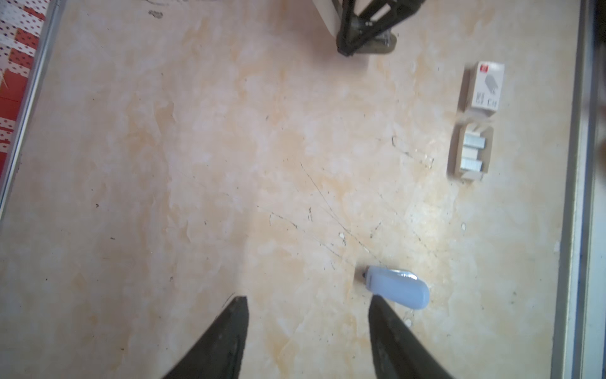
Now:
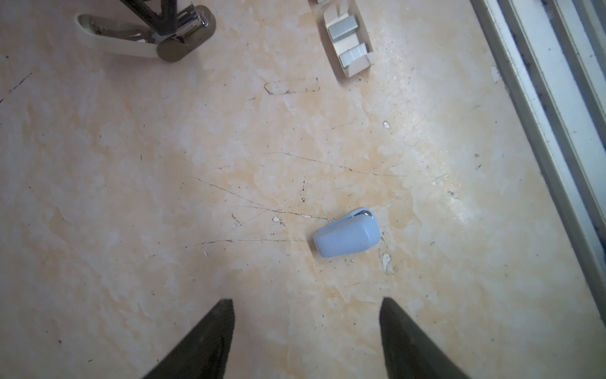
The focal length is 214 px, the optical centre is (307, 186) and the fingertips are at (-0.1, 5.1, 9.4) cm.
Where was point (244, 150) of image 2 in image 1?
[349, 169]
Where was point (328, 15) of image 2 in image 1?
[469, 126]
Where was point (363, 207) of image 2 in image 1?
[413, 272]
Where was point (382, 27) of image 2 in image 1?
[498, 160]
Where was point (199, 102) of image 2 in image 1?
[337, 113]
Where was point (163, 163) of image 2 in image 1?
[282, 134]
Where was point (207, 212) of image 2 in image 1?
[291, 192]
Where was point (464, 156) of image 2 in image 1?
[506, 287]
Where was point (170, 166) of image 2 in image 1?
[285, 139]
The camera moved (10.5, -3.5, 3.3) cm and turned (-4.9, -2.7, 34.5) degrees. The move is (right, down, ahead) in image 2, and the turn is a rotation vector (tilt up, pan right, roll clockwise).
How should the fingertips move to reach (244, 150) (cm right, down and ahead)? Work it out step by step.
Same point in image 1: (349, 169)
Lens distortion: small
Corrected for the turn = (349, 169) rotated by (4.9, 2.7, -34.5) degrees = (337, 127)
Shift in x = 337 - 244 = 93 px
Pixels from centre = 337 - 307 = 30 px
Depth = (focal length * move right - pixels from centre * move ahead) / shift = (214 * 10.5 - 30 * 3.3) / 93 = (2247 - 99) / 93 = 2148 / 93 = 23.1 cm
Right of the camera: about -6.9 cm
Down from the camera: about -3.6 cm
From the fingertips = (right, down, depth) - fingertips = (-6.9, -3.6, 23.1) - (-0.1, 5.1, 9.4) = (-6.8, -8.7, 13.7) cm
If I closed now, would that point be between the fingertips? no
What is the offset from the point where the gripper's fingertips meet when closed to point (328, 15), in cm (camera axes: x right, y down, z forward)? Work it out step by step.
Same point in image 1: (469, 126)
Lens distortion: small
Corrected for the turn = (469, 126) rotated by (4.9, 2.7, -34.5) degrees = (419, 12)
Shift in x = 419 - 328 = 91 px
Pixels from centre = 419 - 307 = 112 px
Depth = (focal length * move right - pixels from centre * move ahead) / shift = (214 * 10.5 - 112 * 3.3) / 91 = (2247 - 369.6) / 91 = 1877.4 / 91 = 20.6 cm
Right of the camera: about 2.0 cm
Down from the camera: about -15.5 cm
From the fingertips = (right, down, depth) - fingertips = (2.0, -15.5, 20.6) - (-0.1, 5.1, 9.4) = (2.1, -20.6, 11.2) cm
If I closed now, would that point be between the fingertips? no
